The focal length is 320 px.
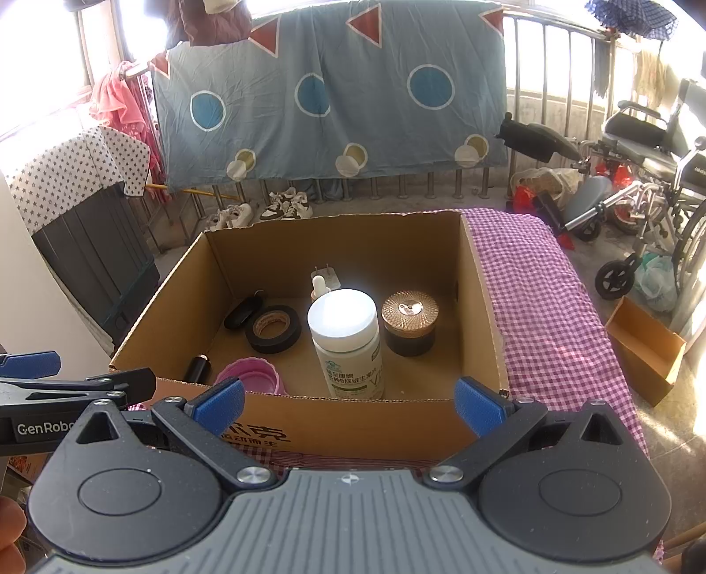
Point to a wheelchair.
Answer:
(649, 177)

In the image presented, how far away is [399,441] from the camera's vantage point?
0.216 metres

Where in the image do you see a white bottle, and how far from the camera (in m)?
[349, 345], 0.222 m

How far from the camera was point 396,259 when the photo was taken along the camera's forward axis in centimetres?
35.3

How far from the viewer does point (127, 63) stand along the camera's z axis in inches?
42.87

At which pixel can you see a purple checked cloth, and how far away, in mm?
(543, 309), 342 mm

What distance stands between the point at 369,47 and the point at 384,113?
310mm

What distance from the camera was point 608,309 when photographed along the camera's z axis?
885 millimetres

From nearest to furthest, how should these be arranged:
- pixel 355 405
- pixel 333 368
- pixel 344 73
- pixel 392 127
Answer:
pixel 355 405 < pixel 333 368 < pixel 344 73 < pixel 392 127

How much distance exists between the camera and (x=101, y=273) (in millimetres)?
915

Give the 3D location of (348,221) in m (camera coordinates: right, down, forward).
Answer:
(-0.002, -0.082, 0.334)

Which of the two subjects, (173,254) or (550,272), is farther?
(173,254)

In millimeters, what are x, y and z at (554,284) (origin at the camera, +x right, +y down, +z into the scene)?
(261, -23, 366)

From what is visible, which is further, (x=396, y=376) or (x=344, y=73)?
(x=344, y=73)

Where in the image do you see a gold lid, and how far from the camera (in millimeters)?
(409,322), 300 millimeters

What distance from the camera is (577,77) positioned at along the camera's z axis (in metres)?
1.000

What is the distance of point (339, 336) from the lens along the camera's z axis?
218 mm

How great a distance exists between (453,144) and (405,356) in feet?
4.323

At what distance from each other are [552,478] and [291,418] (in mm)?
183

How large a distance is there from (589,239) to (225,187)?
1790mm

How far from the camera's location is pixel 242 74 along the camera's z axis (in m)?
1.153
